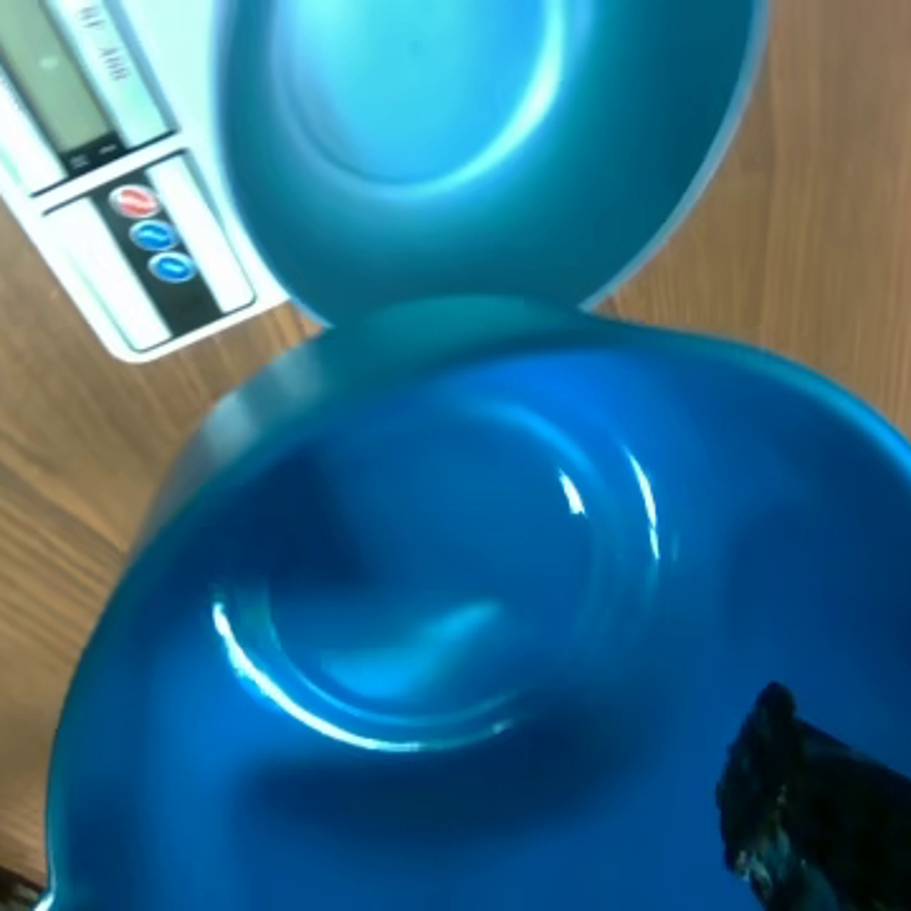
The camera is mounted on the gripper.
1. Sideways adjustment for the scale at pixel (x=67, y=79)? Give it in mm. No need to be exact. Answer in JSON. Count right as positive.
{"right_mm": -93}
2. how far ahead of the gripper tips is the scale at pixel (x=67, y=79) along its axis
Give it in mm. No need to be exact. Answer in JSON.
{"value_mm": 211}
